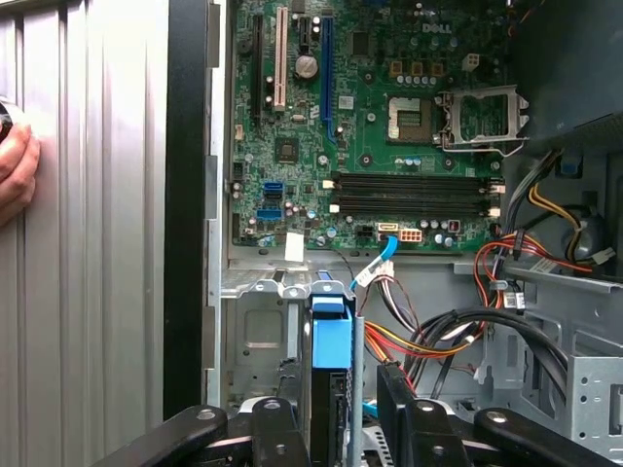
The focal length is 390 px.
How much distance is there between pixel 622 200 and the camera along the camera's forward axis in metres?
0.346

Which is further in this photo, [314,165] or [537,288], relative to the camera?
[314,165]

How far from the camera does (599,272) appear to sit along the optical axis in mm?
349

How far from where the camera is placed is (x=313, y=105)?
0.343 metres

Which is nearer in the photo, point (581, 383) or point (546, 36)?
point (581, 383)

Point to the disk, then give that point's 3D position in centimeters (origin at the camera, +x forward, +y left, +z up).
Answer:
[330, 336], at (20.7, -1.0, -5.3)

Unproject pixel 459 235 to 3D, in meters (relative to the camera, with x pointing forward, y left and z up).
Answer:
(0.350, -0.135, 0.002)

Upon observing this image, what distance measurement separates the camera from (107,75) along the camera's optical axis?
1.159 ft

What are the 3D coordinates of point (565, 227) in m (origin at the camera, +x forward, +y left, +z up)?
(0.362, -0.241, 0.011)

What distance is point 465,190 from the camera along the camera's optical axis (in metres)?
0.343

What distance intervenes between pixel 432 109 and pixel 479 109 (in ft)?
0.133

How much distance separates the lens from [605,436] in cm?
20.8

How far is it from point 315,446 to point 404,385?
0.359ft

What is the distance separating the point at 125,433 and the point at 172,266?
0.266m

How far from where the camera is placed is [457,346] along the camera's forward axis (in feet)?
0.989

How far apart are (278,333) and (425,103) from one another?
24.9 centimetres

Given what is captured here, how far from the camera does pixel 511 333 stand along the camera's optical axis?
30.9cm

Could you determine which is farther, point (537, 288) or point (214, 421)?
point (537, 288)
